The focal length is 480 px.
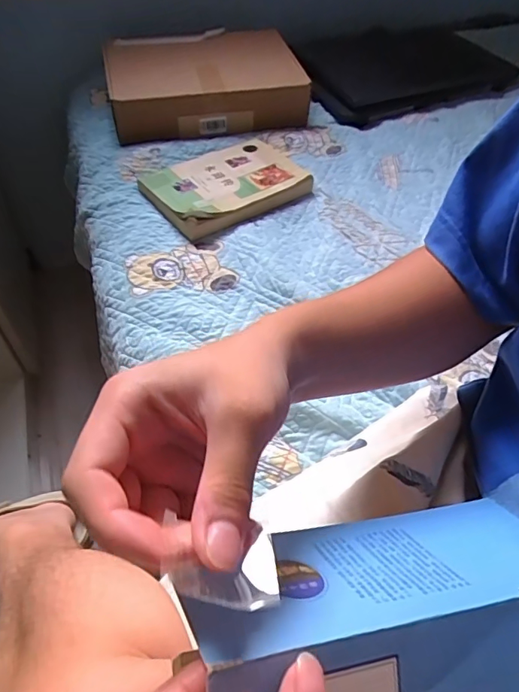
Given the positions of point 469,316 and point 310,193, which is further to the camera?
point 310,193

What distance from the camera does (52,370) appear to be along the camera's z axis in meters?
1.073

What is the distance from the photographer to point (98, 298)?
0.678 meters

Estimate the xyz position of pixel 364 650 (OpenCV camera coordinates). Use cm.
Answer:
(4.2, 12.2, 19.3)

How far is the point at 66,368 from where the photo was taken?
109.7cm

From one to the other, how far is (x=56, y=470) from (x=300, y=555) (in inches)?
36.82

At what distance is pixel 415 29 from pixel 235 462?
4.439 ft

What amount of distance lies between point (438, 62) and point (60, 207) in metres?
1.163

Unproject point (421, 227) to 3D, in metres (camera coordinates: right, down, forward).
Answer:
(0.252, -0.184, 0.746)

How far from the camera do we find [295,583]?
222 mm

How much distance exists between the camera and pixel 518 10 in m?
1.219

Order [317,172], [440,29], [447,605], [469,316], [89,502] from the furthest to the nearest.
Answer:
1. [440,29]
2. [317,172]
3. [469,316]
4. [447,605]
5. [89,502]

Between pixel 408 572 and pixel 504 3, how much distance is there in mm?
1487

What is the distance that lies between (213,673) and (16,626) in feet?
0.864

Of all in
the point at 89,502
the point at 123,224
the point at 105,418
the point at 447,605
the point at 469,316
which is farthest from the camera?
the point at 123,224

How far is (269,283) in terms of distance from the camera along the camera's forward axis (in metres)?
0.645

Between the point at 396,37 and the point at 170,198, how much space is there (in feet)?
2.711

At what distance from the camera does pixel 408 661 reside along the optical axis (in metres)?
0.199

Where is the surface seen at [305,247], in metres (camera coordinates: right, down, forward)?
(0.069, -0.147, 0.714)

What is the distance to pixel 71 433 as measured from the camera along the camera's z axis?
1.099 meters

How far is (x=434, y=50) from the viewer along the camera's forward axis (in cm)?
116.9

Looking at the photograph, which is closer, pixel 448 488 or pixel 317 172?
pixel 448 488

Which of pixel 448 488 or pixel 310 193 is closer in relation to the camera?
pixel 448 488
